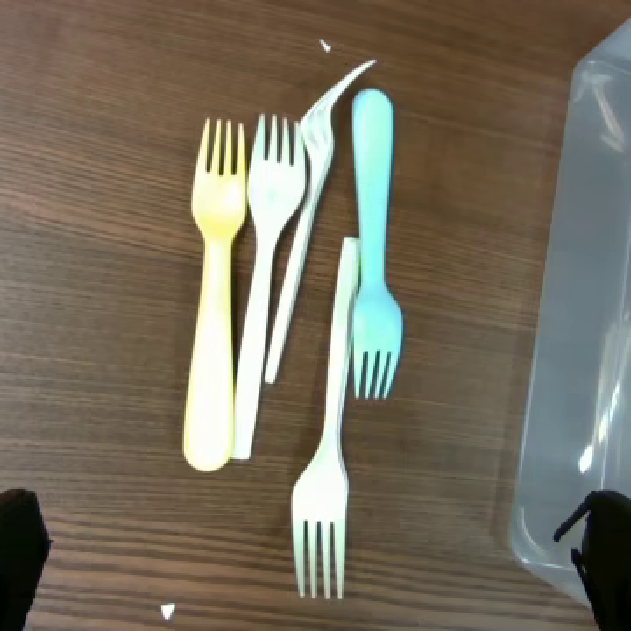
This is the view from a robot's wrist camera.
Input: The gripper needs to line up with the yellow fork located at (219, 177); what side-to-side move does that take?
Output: 0.045 metres left
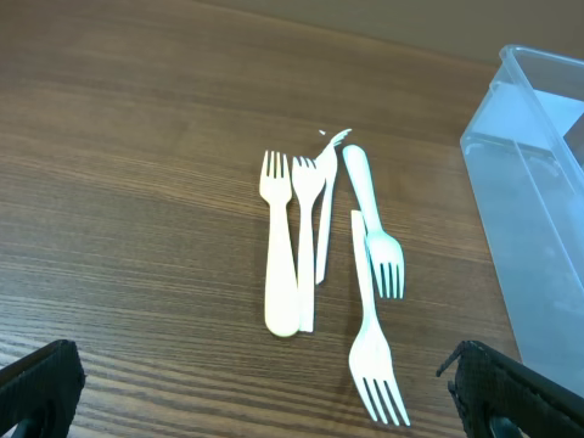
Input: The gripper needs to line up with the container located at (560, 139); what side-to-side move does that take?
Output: 0.190 metres right
